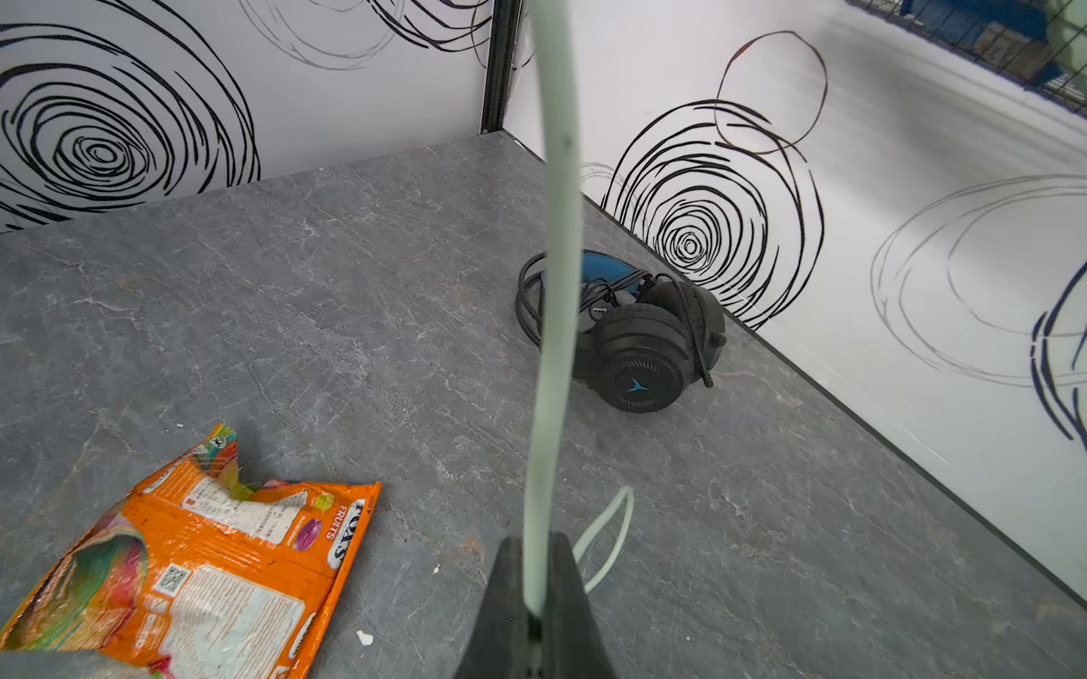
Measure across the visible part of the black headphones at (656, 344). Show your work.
True size ≈ 12.3 cm
Endpoints: (591, 325), (715, 362)
Apparent size = √((715 - 591)² + (362 - 325)²) = 129 px
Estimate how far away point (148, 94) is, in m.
0.41
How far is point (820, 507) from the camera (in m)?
0.38
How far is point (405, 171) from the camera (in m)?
0.55
